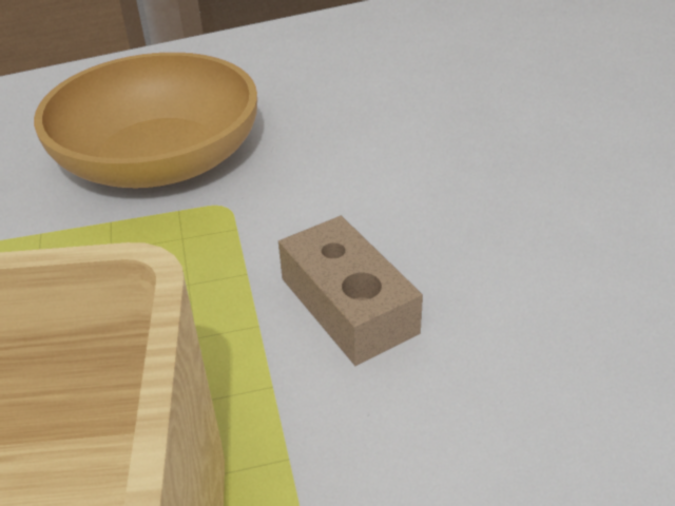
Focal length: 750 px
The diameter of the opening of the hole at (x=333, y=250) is 11 millimeters.
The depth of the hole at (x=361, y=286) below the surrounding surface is 15 millimeters.
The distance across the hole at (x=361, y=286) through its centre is 17 millimeters.
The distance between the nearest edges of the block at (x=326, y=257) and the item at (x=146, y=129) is 75 millimeters.
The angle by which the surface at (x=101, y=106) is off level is 45°.
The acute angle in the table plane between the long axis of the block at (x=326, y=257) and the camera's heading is 30°.
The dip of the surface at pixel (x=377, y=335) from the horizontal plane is 90°.
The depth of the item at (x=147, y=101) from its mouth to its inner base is 30 millimeters.
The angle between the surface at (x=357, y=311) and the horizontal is 0°.
